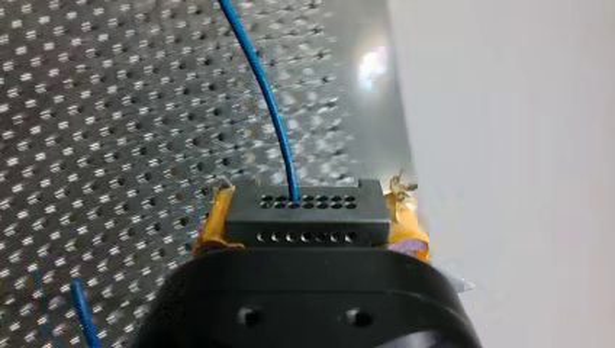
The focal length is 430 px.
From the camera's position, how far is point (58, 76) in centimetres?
32.8

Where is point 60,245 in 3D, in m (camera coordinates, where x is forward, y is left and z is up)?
(0.328, 0.185, -0.050)

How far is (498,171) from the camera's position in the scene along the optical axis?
0.366 meters

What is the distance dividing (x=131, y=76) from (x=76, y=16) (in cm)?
5.9

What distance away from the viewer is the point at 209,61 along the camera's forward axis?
34.3 centimetres

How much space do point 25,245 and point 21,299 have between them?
0.040 metres

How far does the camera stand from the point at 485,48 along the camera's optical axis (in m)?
0.364

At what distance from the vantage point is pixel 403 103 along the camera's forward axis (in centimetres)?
35.6

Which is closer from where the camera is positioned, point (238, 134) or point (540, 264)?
point (238, 134)

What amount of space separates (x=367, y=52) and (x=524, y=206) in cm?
18.5

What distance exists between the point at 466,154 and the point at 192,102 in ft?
0.744

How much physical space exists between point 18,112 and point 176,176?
12.4 cm

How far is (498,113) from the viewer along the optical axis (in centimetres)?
36.6

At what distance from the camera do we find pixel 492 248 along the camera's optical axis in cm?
36.6

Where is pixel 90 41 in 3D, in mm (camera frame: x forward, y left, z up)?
(330, 163, 104)

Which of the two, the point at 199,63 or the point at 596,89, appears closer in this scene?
the point at 199,63

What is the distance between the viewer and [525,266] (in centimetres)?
36.9

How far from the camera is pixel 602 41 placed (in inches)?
14.77

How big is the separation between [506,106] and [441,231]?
0.119m

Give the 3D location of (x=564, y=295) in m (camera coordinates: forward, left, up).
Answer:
(0.372, -0.221, -0.099)

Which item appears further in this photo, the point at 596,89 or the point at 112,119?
the point at 596,89
